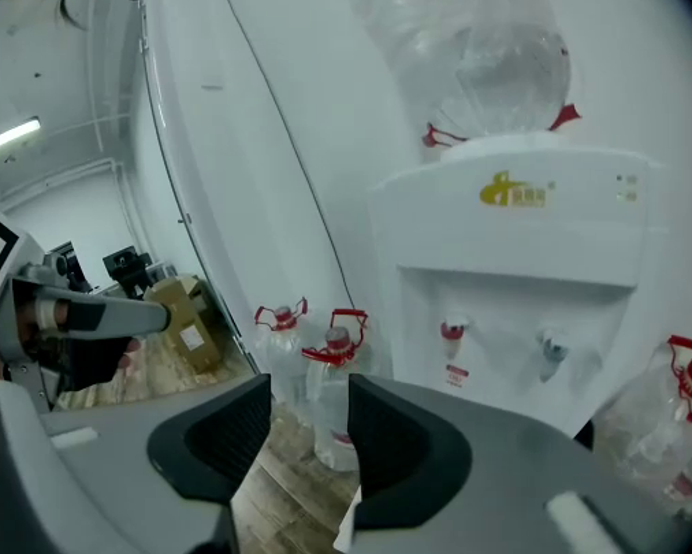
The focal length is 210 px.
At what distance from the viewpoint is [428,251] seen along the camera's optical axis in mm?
213

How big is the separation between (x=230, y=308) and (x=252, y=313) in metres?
0.092

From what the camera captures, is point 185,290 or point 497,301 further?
point 185,290

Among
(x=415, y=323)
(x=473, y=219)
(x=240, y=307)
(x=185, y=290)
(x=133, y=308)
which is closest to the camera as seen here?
(x=133, y=308)

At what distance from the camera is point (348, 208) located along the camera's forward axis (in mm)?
554

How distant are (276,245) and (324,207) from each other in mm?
303

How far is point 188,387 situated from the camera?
103.5 centimetres

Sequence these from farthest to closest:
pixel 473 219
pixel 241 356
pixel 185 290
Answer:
pixel 241 356 > pixel 185 290 > pixel 473 219

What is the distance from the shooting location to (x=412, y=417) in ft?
0.196

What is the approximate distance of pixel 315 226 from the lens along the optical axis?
641 mm

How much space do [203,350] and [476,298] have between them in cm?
155.7

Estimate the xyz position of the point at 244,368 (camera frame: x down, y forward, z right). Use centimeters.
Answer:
(60.7, 118.1, -64.7)

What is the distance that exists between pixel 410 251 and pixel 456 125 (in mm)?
167

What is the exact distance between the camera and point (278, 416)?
0.832 metres

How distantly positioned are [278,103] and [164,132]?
0.399 metres

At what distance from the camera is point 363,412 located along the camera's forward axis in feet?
0.270

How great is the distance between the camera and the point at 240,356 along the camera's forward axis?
130.6 cm

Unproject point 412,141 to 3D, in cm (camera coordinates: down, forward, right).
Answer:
(-28.3, 39.4, 14.9)

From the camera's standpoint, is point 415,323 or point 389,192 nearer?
point 389,192

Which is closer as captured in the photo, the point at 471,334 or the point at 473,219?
the point at 473,219

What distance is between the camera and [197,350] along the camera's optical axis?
1150mm

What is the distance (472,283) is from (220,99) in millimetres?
974

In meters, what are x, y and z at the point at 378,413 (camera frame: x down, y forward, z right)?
(0.053, 0.074, 0.014)
